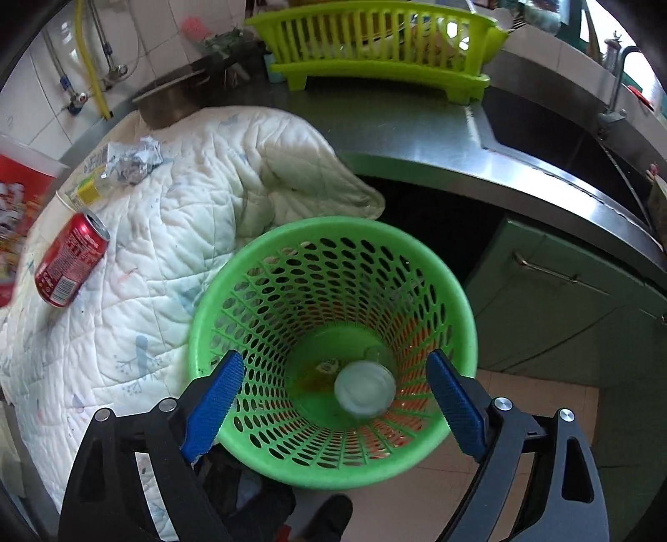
For the log: distance between the white lid @ column 365, row 388 and the steel counter @ column 480, row 146? I need it in centimeters. Roughly is fine. Just the number. Answer: 38
How far away from the viewer does the spot at pixel column 477, row 189 sit? I need it in centimeters. Roughly is fine. Just the number. Answer: 23
What's the distance to the spot at pixel column 422, row 83 from the camera position? I need it in centimeters. Roughly is fine. Just the number. Answer: 33
How far back from the lens is the steel counter @ column 480, row 146? I need it in centimeters. Roughly is fine. Just the number. Answer: 24
The white lid @ column 365, row 388 is how far from the camera? I need it in centimeters. Roughly is fine. Just the number. Answer: 38
What's the distance from my viewpoint to the spot at pixel column 397, row 191? I need it in centimeters. Roughly is fine. Just the number. Answer: 30
